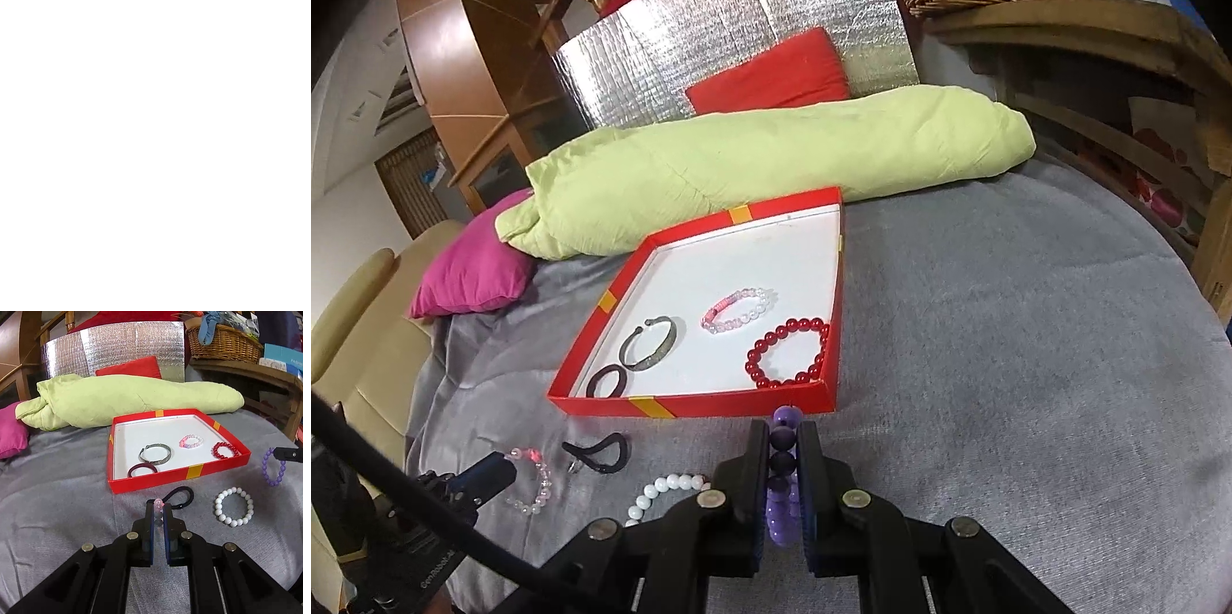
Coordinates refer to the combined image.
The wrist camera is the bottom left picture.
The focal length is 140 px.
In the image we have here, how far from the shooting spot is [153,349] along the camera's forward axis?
2.528 feet

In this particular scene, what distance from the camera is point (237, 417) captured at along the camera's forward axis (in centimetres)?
45.7

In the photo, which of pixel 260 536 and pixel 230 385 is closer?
pixel 260 536

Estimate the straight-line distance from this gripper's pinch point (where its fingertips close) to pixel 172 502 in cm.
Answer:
7.6

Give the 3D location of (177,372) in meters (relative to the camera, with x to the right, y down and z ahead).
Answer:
(0.185, -0.669, 0.887)

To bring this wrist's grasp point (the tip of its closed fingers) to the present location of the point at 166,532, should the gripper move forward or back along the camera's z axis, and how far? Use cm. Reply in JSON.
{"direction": "back", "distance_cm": 4.6}

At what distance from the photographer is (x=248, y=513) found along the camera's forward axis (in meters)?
0.160

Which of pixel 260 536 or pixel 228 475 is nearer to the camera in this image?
pixel 260 536

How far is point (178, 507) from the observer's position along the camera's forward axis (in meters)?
0.187

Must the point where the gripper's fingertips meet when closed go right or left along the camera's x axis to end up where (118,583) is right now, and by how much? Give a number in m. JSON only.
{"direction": "left", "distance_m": 0.018}

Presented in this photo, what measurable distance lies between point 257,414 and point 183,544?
1004 millimetres

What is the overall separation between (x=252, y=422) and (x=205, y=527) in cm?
46.9

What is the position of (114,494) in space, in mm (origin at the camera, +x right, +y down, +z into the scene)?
(-60, 51, 222)

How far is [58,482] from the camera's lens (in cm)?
25.5

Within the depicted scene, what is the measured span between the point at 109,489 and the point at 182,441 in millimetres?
182

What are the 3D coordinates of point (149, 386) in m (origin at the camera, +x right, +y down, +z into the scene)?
(-0.007, -0.234, 0.395)

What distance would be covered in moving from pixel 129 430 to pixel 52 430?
11.57 inches

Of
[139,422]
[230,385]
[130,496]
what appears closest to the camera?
[130,496]

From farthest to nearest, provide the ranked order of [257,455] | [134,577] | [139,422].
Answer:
[139,422]
[257,455]
[134,577]

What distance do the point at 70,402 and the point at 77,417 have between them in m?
0.056

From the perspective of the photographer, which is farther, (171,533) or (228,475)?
(228,475)

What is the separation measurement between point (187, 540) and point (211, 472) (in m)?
0.186

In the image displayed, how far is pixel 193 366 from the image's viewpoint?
878 mm

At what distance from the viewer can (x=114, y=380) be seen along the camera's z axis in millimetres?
382

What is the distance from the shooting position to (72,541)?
15.5cm

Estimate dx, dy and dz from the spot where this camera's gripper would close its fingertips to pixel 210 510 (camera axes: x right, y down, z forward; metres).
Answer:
(0.079, 0.024, 0.052)

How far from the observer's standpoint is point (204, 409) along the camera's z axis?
17.42 inches
